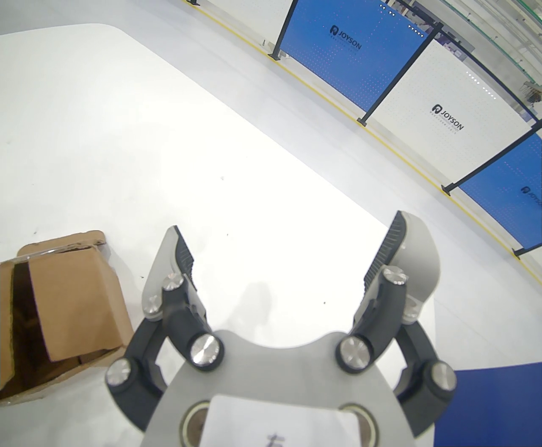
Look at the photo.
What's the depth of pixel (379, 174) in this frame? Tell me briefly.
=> I'd say 219.7 cm.
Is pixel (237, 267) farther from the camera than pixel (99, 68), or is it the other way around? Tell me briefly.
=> It's pixel (99, 68).
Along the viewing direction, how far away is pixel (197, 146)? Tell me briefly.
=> About 35.8 cm.
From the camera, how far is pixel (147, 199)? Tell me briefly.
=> Pixel (147, 199) sits about 26.4 cm away.
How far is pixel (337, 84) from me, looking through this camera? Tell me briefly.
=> Pixel (337, 84) sits about 264.9 cm away.
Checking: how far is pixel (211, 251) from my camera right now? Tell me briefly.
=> Roughly 26.6 cm.
